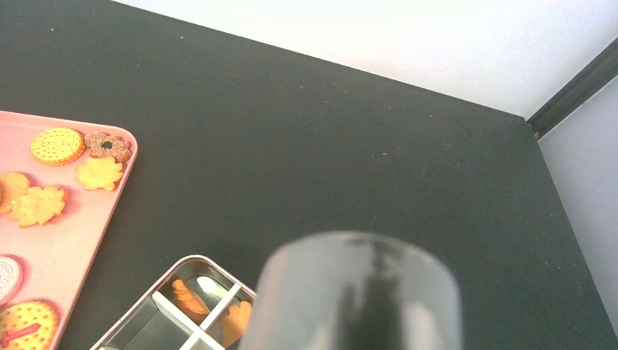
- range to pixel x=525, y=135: 54.0 centimeters
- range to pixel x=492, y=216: 41.6 centimeters
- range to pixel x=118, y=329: 21.2 centimeters
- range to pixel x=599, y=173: 47.2 centimeters
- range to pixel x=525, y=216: 42.8 centimeters
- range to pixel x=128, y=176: 33.7 centimeters
